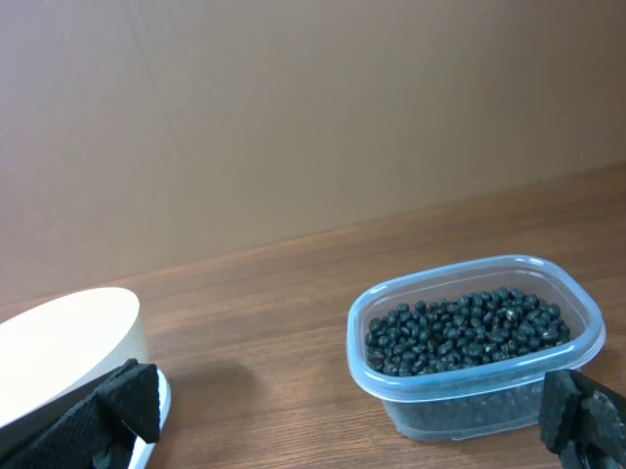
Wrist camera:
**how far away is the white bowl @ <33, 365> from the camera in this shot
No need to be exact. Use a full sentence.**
As far as I can tell, the white bowl @ <33, 365> is 40 cm from the camera.

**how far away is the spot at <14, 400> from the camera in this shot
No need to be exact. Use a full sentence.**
As far as I can tell, the spot at <14, 400> is 38 cm from the camera.

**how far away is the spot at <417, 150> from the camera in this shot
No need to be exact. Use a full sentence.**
As far as I can tell, the spot at <417, 150> is 58 cm from the camera.

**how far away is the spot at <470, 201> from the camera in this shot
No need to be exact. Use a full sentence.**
As far as I can tell, the spot at <470, 201> is 60 cm from the camera.

